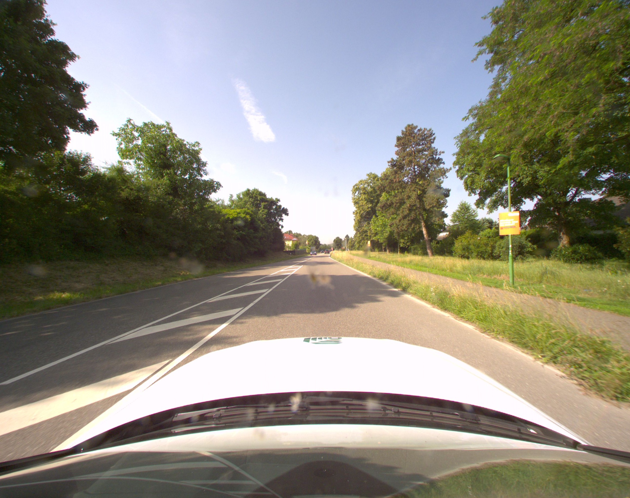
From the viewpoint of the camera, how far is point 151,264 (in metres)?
16.0

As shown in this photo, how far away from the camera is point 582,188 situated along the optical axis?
15.6 m

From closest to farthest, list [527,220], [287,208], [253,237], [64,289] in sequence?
[64,289]
[527,220]
[253,237]
[287,208]

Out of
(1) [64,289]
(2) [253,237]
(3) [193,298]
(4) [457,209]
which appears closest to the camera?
(3) [193,298]

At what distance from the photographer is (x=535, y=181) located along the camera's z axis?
54.9 feet

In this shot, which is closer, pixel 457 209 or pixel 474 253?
pixel 474 253

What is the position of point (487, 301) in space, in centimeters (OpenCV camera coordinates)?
(336, 106, 472)

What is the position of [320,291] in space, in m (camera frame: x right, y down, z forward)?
(0.04, 1.58, 8.52)

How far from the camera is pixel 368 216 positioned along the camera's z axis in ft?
177

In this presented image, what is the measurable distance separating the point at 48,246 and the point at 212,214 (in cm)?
1144

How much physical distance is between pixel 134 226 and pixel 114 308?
13152 millimetres

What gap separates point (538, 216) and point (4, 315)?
30.0 meters

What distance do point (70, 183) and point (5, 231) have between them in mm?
4464

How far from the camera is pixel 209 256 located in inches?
851

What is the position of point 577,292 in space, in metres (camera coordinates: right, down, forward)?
(8.00, 1.37, 7.30)

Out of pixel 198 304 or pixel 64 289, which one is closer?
pixel 198 304

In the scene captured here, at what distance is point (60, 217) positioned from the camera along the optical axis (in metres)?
12.9

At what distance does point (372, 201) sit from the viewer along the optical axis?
52.1m

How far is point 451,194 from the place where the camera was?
2993cm

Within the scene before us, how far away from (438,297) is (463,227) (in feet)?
100

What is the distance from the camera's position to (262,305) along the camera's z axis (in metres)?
6.60

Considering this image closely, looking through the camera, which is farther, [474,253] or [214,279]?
[474,253]

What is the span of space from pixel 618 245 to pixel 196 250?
1083 inches
